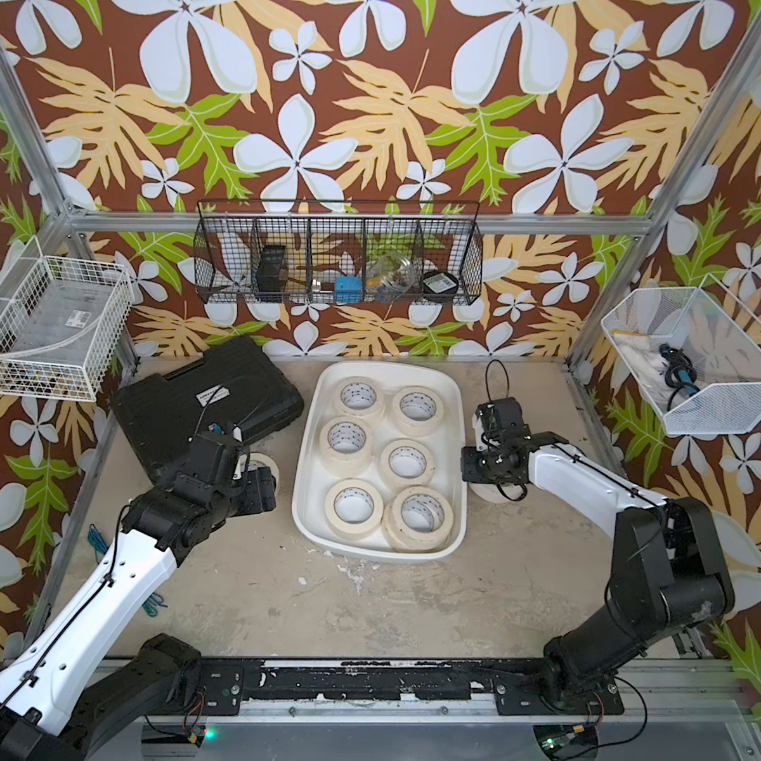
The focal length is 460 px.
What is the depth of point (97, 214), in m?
0.96
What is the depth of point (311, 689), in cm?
75.6
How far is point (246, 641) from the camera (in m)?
0.81
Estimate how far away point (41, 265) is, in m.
0.83
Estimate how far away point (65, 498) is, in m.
0.98
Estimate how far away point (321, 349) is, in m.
1.26
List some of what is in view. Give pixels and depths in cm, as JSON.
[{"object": "black base rail", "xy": [467, 687], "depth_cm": 75.7}, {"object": "aluminium frame", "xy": [224, 735], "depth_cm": 76.6}, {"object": "white wire basket", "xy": [56, 327], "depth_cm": 80.2}, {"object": "black wire basket", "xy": [430, 252], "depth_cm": 100.4}]
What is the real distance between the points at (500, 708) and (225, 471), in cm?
58.1
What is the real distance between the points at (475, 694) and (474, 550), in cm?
24.8
